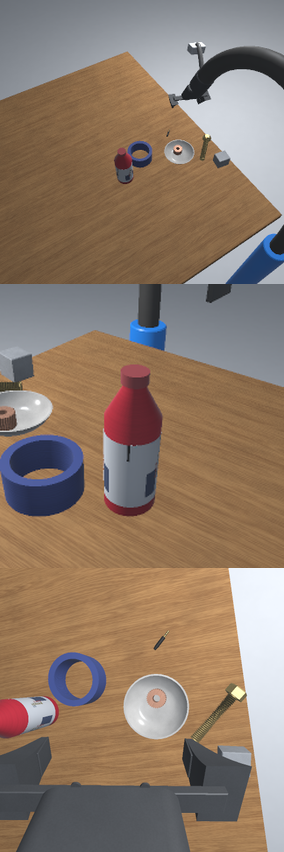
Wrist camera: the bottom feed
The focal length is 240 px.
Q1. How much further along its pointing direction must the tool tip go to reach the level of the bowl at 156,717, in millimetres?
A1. About 275 mm.

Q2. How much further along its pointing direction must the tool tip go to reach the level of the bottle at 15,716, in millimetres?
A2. About 196 mm.

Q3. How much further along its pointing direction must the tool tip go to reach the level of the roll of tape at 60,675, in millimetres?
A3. About 316 mm.

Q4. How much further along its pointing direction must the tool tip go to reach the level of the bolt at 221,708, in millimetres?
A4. About 246 mm.

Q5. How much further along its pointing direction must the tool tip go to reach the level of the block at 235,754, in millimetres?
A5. About 195 mm.

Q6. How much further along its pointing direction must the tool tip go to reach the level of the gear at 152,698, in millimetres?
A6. About 266 mm.

